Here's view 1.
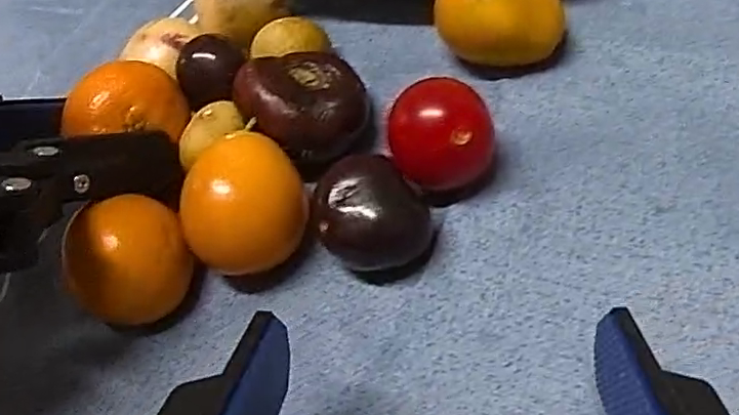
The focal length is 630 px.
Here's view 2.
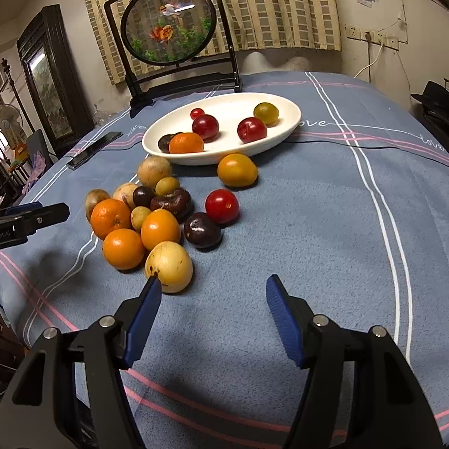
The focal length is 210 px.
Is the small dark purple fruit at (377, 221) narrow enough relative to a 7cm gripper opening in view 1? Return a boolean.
True
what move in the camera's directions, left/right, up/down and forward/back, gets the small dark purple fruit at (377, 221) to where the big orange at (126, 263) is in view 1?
Left by 6.7cm, then down by 1.2cm, then back by 0.2cm
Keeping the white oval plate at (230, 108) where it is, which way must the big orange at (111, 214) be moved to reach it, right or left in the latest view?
Right
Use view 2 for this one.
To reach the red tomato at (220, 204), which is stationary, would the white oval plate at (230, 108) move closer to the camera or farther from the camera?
Closer
